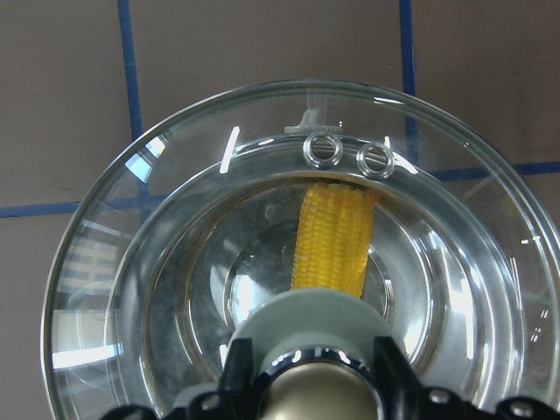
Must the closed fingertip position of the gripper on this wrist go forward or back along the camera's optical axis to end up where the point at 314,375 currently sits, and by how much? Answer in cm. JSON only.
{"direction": "back", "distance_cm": 3.4}

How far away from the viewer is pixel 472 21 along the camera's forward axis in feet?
1.11

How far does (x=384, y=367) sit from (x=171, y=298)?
0.16 meters

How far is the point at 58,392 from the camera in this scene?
18.6cm

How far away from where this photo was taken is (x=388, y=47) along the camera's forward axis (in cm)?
34.4

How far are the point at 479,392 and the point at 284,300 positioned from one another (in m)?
0.15

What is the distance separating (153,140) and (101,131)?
210 millimetres

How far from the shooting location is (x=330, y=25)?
344 millimetres

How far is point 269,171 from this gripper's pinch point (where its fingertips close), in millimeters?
109

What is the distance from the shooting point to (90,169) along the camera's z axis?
36.5 centimetres

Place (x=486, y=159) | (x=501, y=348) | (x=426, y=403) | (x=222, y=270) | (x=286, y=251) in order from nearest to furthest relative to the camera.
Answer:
(x=426, y=403), (x=486, y=159), (x=501, y=348), (x=222, y=270), (x=286, y=251)

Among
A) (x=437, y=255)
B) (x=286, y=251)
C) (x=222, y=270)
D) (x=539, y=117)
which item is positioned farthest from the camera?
(x=539, y=117)

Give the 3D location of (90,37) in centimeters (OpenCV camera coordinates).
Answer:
(-17.2, -15.0, 35.5)

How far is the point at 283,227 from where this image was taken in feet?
1.00

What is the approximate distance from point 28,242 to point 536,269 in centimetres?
40.2

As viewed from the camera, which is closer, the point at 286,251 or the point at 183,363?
the point at 183,363

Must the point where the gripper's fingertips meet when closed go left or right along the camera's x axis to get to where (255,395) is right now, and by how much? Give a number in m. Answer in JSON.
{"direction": "left", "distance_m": 0.020}

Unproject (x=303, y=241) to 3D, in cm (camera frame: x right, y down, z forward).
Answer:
(1.2, 2.4, 27.5)

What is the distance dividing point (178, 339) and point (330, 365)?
16.6 centimetres

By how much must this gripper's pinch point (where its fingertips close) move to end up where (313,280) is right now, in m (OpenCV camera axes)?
(0.008, -0.011, 0.109)

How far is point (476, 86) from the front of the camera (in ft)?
1.12

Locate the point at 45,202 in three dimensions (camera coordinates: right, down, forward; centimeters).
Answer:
(-22.0, -0.4, 37.0)

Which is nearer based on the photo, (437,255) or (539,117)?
(437,255)

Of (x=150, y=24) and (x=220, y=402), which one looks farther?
(x=150, y=24)

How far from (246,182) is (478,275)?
14.0cm

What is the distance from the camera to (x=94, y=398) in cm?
20.4

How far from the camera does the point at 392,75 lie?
1.133 feet
